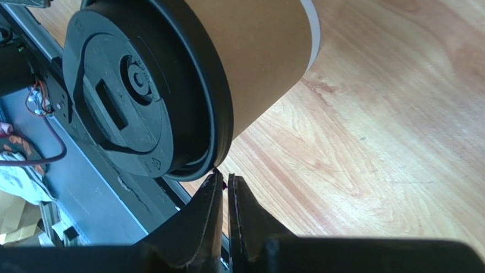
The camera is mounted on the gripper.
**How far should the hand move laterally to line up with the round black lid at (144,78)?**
About 2.6 cm left.

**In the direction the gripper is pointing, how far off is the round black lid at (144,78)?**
0.9 cm.

